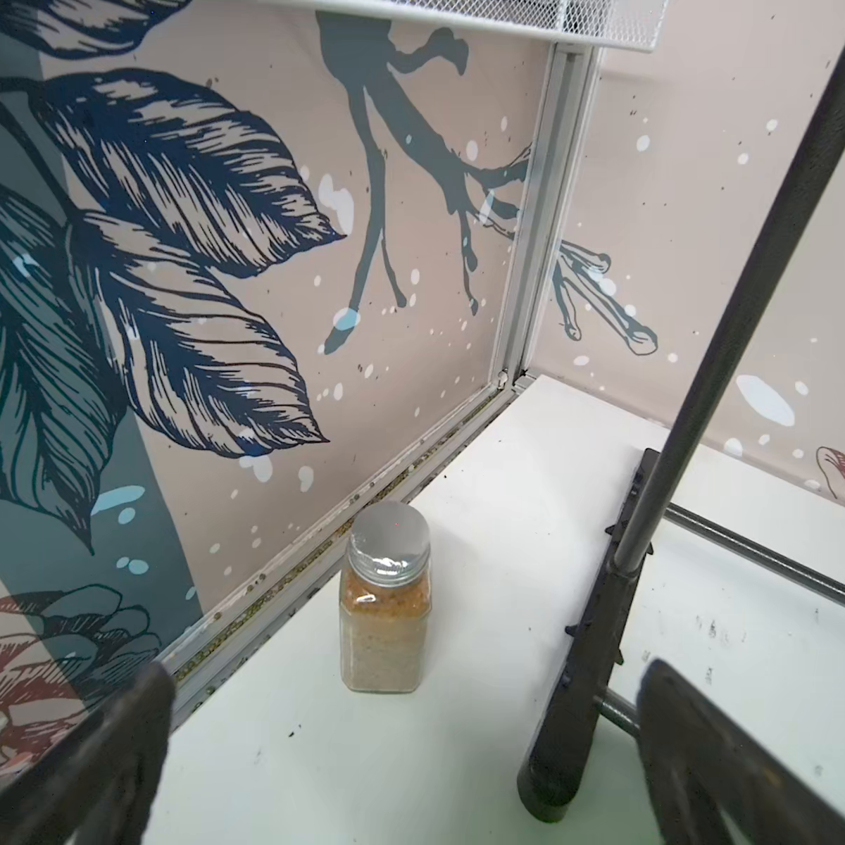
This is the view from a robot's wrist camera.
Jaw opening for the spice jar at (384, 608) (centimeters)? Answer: ~4.9 cm
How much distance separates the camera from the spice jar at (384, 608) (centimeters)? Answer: ~24.5 cm
